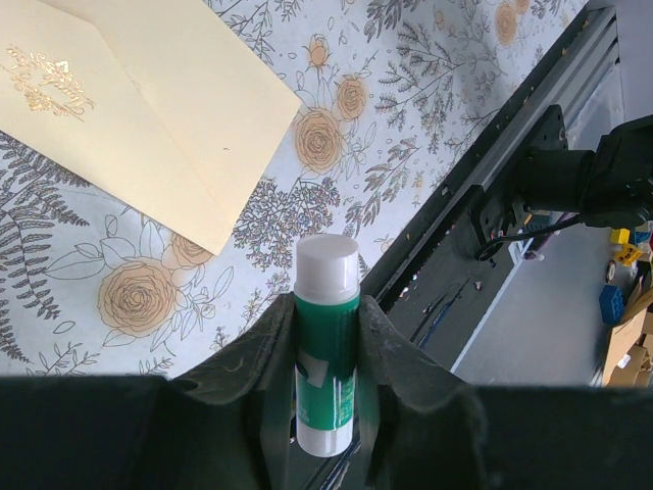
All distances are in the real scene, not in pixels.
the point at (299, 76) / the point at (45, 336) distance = 20.0 cm
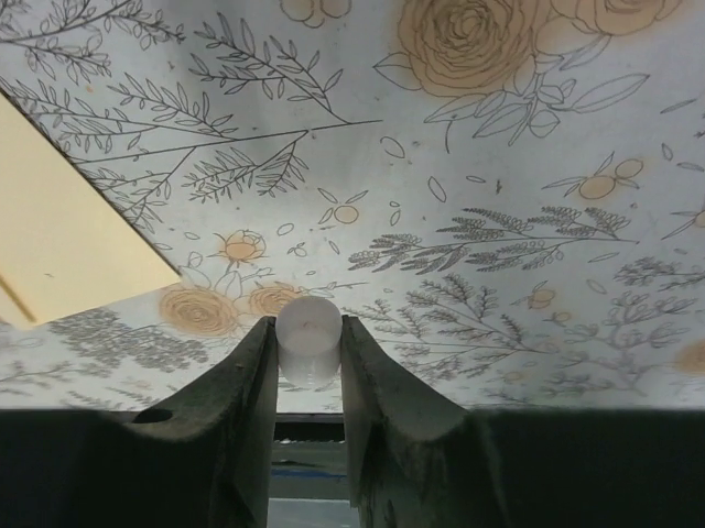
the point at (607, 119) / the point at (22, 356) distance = 31.5 cm
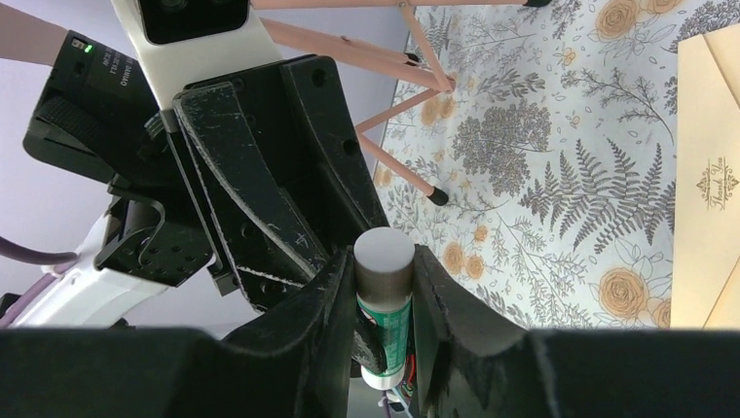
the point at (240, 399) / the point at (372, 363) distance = 10.8 cm
